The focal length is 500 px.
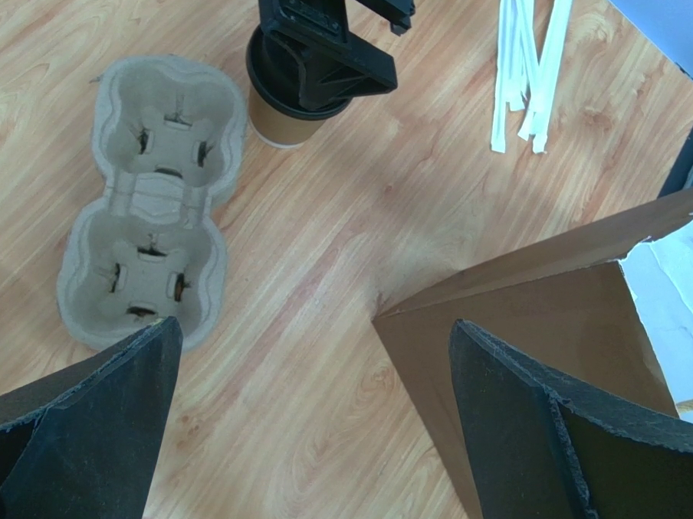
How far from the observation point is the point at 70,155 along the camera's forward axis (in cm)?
39.5

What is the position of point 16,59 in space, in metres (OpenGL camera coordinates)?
(-0.273, 0.166, -0.395)

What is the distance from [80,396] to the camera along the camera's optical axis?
85mm

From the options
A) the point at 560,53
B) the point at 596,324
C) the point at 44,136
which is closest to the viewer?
the point at 596,324

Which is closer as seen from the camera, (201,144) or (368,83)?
(368,83)

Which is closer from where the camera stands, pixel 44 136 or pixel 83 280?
pixel 83 280

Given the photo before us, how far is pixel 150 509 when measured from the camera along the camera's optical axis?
1.191 ft

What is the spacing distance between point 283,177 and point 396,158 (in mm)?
118

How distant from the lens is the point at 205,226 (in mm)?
344

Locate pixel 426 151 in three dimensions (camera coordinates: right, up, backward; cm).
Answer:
(8.0, 10.9, -51.1)

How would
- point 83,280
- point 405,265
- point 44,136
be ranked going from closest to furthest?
point 83,280, point 44,136, point 405,265

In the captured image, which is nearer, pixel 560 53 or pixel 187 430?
pixel 187 430

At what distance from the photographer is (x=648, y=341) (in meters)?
0.21

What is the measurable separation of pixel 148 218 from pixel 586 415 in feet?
1.02

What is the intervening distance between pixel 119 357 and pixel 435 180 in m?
0.44

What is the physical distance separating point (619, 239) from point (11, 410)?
252 mm

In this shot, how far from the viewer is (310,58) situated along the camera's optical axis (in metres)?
0.29

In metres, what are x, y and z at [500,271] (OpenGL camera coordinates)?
(0.104, -0.008, -0.344)

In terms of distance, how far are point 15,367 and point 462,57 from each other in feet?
1.70

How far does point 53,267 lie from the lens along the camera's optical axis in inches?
14.72

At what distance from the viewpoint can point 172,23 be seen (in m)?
0.45

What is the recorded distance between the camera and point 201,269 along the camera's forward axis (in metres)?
0.34

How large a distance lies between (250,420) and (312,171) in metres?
0.23
